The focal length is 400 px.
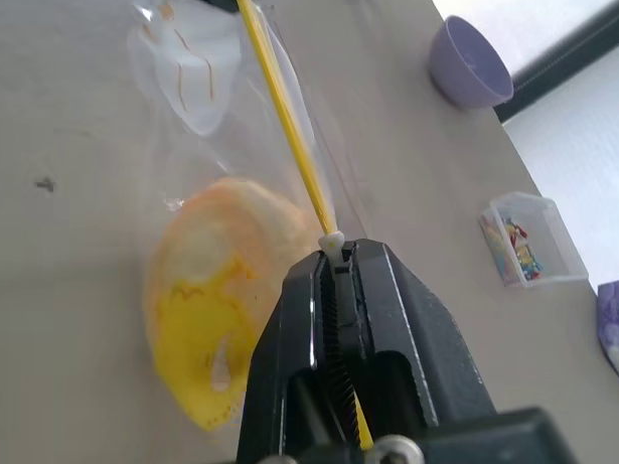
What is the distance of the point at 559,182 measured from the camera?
78.6cm

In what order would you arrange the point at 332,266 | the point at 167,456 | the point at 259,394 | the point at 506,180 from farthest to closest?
the point at 506,180 > the point at 167,456 > the point at 332,266 > the point at 259,394

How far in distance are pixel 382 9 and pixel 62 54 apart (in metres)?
0.45

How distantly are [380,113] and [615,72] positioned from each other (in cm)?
59.3

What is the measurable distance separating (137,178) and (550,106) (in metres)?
0.85

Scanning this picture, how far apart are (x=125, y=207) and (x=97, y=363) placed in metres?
0.08

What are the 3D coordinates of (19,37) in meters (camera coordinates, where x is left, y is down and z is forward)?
(0.151, -0.101, 0.202)

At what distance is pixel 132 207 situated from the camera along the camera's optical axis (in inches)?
7.98

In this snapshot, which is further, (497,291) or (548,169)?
(548,169)

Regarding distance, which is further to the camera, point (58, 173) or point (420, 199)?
point (420, 199)

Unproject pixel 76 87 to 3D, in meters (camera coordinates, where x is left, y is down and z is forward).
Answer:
(0.125, -0.078, 0.210)

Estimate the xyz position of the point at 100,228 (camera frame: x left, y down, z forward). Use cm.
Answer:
(10.0, -0.1, 18.8)

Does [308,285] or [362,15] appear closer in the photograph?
[308,285]

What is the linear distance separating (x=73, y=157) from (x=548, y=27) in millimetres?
895

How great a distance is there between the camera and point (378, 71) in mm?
455

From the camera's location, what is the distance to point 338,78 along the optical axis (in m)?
0.40

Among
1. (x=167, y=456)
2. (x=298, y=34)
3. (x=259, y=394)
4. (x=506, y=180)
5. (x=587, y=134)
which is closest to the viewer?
(x=259, y=394)

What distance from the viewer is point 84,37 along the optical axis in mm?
225

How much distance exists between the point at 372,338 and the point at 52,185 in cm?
18.2

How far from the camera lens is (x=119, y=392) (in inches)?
6.47

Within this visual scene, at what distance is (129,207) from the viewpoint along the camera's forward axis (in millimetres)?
202

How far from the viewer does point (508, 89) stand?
22.16 inches

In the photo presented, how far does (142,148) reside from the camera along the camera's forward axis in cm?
22.0
